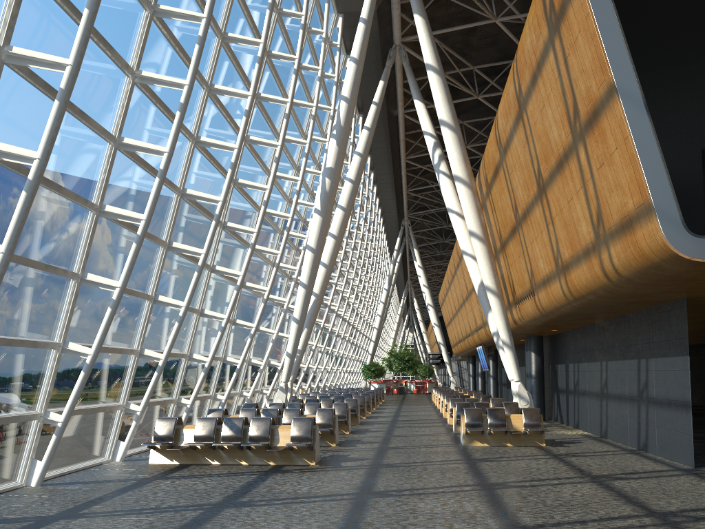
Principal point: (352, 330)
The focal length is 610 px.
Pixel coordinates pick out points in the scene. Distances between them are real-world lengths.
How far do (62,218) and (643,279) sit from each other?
8.62 m

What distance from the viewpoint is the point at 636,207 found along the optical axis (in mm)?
8004

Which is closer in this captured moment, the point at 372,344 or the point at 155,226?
the point at 155,226

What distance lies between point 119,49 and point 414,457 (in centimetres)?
897

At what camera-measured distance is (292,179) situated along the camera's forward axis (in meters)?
17.7

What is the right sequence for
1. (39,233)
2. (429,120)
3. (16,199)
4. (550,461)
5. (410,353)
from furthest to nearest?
(410,353) > (429,120) > (550,461) > (39,233) > (16,199)

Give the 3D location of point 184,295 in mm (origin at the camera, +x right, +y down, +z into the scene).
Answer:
(-3853, -791, 13892)

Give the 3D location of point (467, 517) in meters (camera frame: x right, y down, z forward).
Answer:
(1.35, 2.20, 7.15)

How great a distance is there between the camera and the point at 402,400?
39.0m

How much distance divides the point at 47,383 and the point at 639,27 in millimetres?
12368

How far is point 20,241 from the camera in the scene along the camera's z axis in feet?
26.6

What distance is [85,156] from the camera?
907 cm

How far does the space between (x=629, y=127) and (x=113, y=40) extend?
24.3ft

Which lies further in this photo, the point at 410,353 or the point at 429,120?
the point at 410,353

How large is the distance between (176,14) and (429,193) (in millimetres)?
41734

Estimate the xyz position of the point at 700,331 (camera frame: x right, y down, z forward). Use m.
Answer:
(11.54, 0.04, 20.13)

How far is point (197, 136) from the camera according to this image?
12384 millimetres

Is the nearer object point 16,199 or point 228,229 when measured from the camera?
point 16,199

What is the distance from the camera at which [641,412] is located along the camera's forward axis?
13172 mm

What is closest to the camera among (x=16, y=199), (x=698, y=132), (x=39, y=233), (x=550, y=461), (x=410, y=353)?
(x=16, y=199)

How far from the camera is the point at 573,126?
31.0ft

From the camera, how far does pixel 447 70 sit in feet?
101

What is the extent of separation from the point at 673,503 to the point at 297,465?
6228 mm
